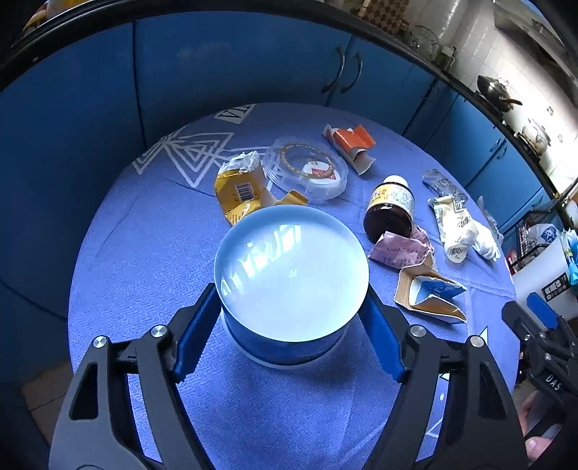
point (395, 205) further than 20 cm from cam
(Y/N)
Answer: N.
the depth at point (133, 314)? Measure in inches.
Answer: 4.5 in.
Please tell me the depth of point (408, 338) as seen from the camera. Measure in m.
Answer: 0.068 m.
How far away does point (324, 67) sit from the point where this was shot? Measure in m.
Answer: 0.326 m.
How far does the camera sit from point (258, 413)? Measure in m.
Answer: 0.103 m.
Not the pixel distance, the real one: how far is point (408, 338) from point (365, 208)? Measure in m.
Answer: 0.166 m.
